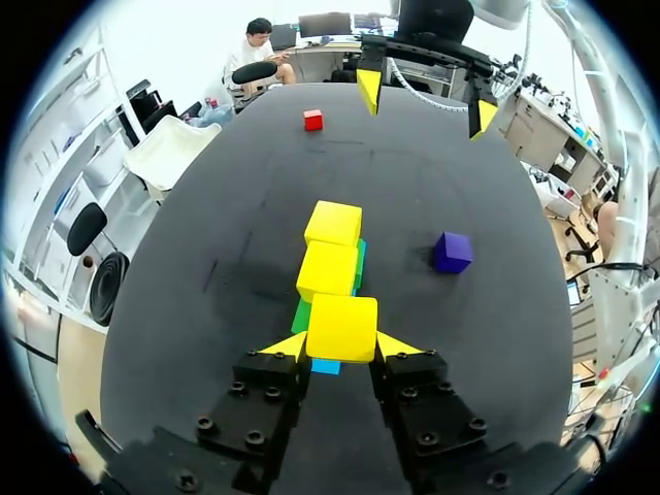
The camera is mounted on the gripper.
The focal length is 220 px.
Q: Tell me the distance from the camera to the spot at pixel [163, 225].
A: 10.2 inches
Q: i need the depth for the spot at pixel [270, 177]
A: 11.5 inches
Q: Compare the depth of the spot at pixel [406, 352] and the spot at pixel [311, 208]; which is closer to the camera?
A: the spot at pixel [406, 352]
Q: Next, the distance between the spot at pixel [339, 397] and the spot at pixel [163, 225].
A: 13.5 inches
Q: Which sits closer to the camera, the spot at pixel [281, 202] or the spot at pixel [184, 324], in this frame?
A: the spot at pixel [184, 324]
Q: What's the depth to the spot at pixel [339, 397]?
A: 6.3 inches
